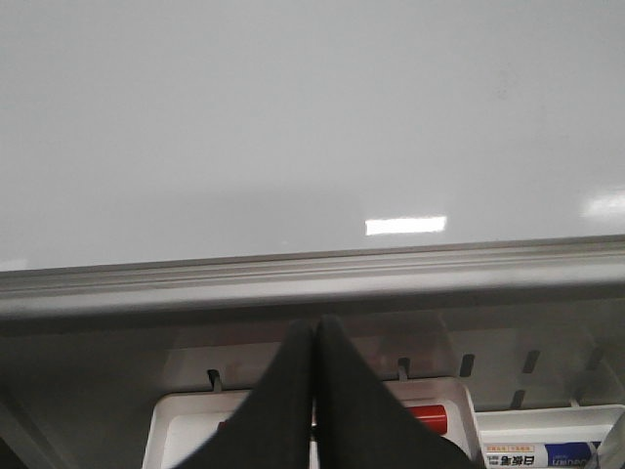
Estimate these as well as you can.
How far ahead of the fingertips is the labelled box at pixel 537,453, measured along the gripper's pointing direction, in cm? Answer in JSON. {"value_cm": 14.1}
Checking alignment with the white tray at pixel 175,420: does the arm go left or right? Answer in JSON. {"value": "left"}
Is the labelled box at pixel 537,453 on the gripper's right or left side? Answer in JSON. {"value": "right"}
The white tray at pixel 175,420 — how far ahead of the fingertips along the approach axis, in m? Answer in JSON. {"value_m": 0.148}
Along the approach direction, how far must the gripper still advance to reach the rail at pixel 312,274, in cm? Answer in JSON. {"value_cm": 7.6}
